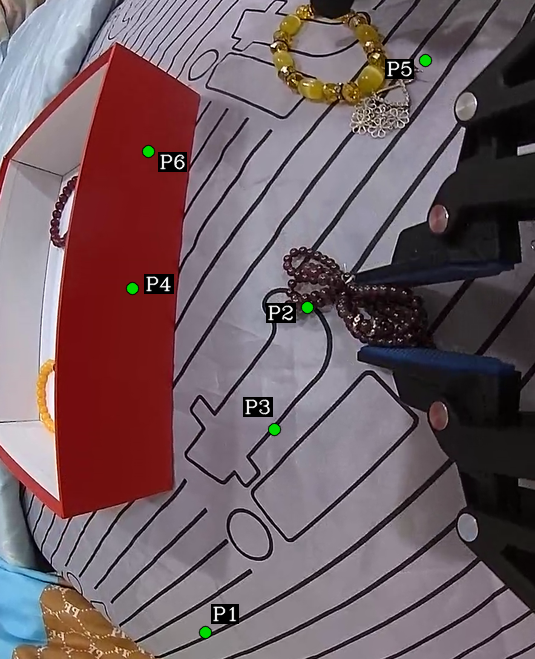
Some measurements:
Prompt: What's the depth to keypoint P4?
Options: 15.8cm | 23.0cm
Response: 15.8cm

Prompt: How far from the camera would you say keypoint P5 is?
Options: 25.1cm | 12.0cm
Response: 12.0cm

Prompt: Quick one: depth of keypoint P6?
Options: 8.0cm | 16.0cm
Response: 16.0cm

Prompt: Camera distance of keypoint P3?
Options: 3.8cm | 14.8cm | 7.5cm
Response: 14.8cm

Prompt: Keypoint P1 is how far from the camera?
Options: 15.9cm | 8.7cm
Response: 15.9cm

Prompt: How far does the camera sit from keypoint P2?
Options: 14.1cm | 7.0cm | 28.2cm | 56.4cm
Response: 14.1cm

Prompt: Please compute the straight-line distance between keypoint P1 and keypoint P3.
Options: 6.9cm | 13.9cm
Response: 13.9cm

